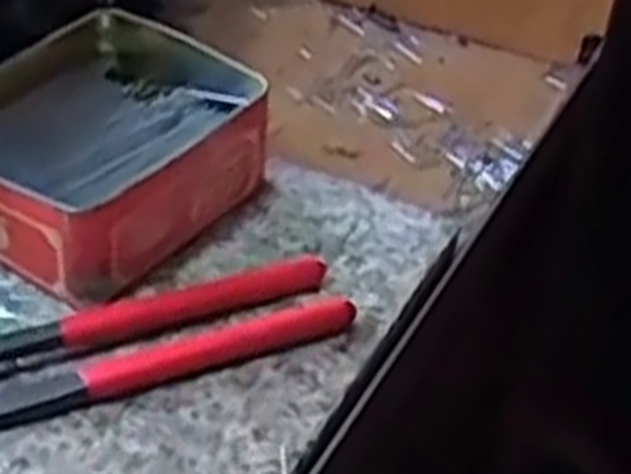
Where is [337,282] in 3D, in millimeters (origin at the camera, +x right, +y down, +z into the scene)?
(9, 18, 493)

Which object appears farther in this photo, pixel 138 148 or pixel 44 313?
pixel 138 148

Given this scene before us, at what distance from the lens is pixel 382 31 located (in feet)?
2.262

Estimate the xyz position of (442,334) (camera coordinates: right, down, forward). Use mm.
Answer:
(96, 74, 948)

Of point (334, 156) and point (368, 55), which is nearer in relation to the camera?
point (334, 156)

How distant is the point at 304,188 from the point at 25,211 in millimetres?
132

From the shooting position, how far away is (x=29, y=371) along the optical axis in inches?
17.47

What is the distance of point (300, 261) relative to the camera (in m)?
0.490

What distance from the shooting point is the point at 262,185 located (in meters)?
0.529

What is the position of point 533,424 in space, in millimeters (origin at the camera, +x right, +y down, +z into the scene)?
(173, 150, 998)

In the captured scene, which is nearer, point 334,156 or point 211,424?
point 211,424

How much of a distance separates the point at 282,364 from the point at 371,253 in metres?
0.074

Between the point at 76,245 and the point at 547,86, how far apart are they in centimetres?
30.2

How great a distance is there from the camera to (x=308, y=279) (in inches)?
19.18

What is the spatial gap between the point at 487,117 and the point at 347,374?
22.9cm

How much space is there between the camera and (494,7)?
0.677 metres

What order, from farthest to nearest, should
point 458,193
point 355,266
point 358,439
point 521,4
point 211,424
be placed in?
point 358,439, point 521,4, point 458,193, point 355,266, point 211,424

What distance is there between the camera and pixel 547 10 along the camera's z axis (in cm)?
65.8

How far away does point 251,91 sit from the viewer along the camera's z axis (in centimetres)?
51.1

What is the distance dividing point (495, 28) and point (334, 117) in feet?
0.381

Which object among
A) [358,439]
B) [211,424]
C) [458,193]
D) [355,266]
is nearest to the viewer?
[211,424]

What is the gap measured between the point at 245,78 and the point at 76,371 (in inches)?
5.79

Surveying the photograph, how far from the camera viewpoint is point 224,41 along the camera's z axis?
0.687 metres
